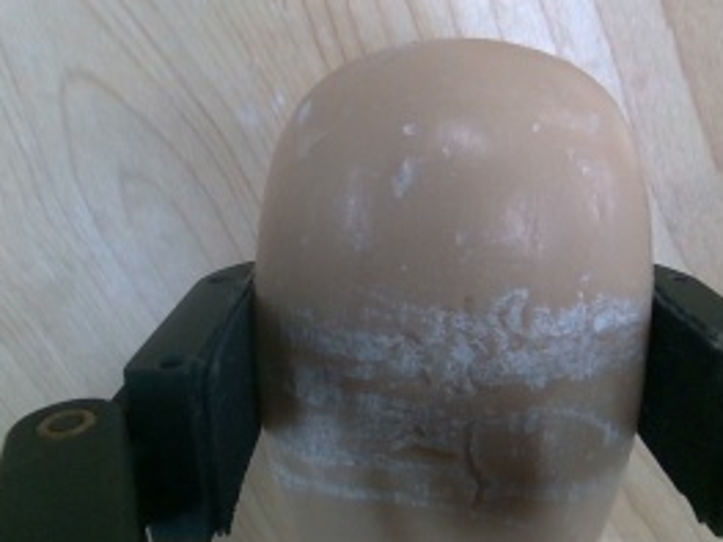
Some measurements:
Prompt: Of pixel column 17, row 271 and pixel column 353, row 282, is the latter farther from the camera?
Response: Nope.

Prompt: Need the farther of pixel column 446, row 317 and pixel column 696, row 125 from the camera. Answer in a sentence.
Response: Of pixel column 446, row 317 and pixel column 696, row 125, the one sitting further away is pixel column 696, row 125.

Prompt: From this vantage point, how far off is pixel column 468, row 202? I need it in mm. Roughly is fine. Answer in a sentence.
Response: The camera is separated from pixel column 468, row 202 by 69 mm.

Prompt: dist pixel column 575, row 94 to pixel column 17, row 271? I need it in mm. Roughly is fine. Answer in a sentence.
Response: The straight-line distance between pixel column 575, row 94 and pixel column 17, row 271 is 123 mm.

